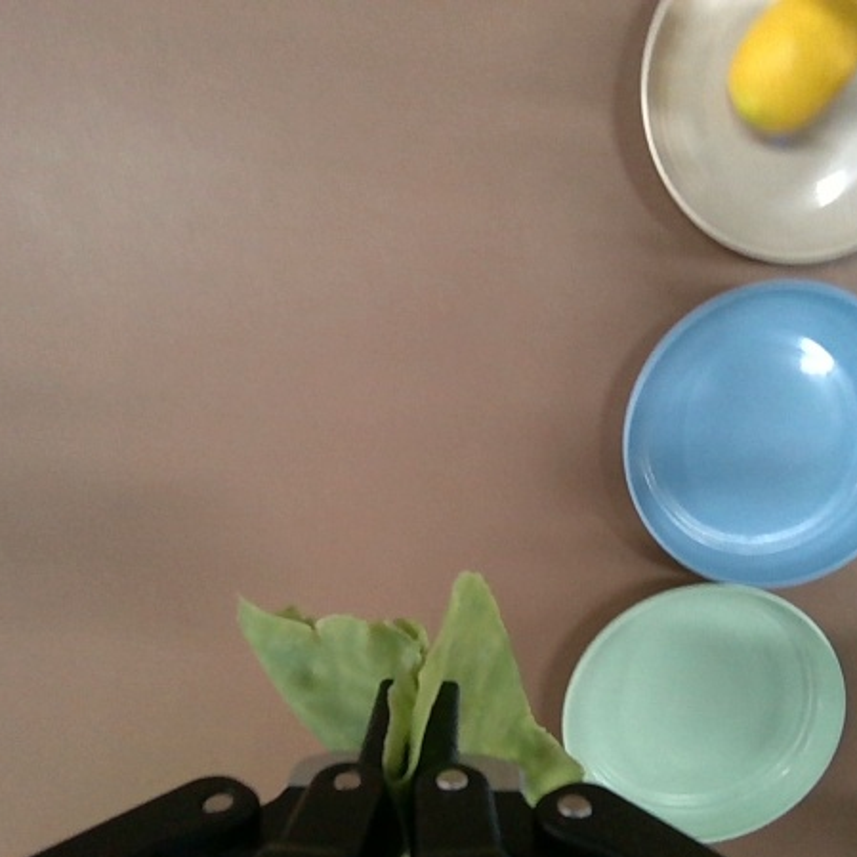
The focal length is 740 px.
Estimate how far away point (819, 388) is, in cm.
48.0
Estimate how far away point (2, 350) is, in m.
0.464
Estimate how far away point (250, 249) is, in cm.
45.7
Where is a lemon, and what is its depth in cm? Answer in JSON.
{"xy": [798, 56], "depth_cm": 38.9}
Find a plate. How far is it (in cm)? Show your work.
Position in the image: (707, 701)
Endpoints: (595, 639), (826, 767)
Size in pixels = sqrt((826 - 595)^2 + (767 - 639)^2) = 264 px
Physical size: about 19.3 cm
Depth = focal length * physical size / size in pixels = 740 * 19.3 / 264 = 54.1 cm
